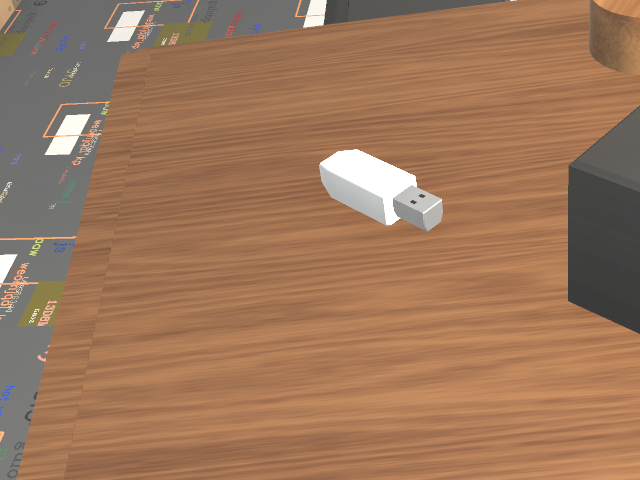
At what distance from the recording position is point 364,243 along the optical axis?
0.317 m

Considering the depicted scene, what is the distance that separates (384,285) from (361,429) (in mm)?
51

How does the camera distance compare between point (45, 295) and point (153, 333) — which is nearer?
point (153, 333)

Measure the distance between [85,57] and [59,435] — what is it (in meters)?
0.776

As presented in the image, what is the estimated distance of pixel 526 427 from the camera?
25.7 cm

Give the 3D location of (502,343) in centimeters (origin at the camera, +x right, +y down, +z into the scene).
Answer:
(4.5, 2.6, 27.9)

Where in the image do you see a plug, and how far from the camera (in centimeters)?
(379,190), 31.7 centimeters

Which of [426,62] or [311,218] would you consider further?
[426,62]

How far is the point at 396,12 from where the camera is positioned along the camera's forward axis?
652 mm

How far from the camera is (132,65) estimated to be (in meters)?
0.418

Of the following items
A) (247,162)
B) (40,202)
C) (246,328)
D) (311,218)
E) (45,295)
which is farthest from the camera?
(40,202)

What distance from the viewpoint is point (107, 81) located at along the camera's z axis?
966mm

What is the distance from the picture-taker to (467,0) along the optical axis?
817 mm

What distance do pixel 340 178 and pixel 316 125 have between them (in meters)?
0.048

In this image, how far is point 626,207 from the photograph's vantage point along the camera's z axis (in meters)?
0.254

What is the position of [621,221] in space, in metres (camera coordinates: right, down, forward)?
(0.069, -0.004, 0.257)

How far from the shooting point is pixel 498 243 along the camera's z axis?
309 millimetres

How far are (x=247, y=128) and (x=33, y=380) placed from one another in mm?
365
